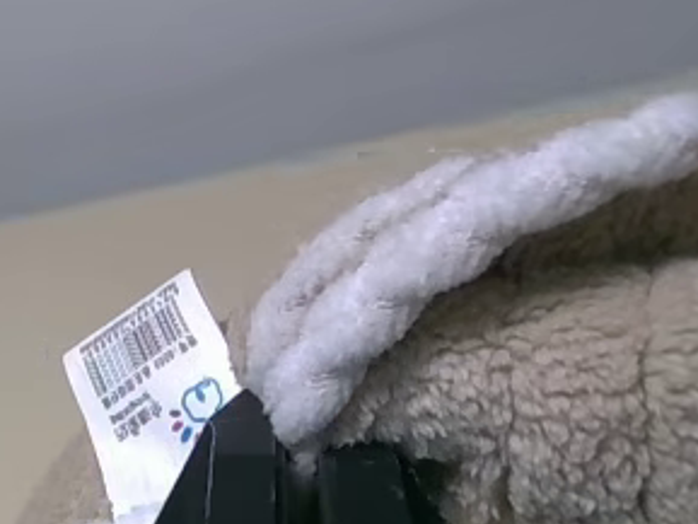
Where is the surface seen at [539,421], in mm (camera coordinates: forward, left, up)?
(115, -22, -19)

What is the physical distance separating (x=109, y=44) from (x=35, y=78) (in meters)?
0.103

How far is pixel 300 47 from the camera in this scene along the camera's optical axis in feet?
3.413

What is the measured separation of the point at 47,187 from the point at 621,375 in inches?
43.46

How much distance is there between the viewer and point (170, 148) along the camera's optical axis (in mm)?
1103

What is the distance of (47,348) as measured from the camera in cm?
64.6

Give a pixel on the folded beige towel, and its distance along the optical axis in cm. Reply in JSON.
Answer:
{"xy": [638, 416], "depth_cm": 11.3}

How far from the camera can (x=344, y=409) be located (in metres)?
0.116

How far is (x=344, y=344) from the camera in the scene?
0.113 metres

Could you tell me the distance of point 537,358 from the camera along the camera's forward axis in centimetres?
11.7

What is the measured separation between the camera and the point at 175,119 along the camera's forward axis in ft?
3.566

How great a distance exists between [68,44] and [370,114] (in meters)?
0.348

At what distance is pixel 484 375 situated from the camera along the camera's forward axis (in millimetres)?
117

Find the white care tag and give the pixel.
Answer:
(148, 392)

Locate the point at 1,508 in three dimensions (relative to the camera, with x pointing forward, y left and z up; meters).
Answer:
(0.456, 0.176, -0.125)

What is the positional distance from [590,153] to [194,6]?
3.213ft
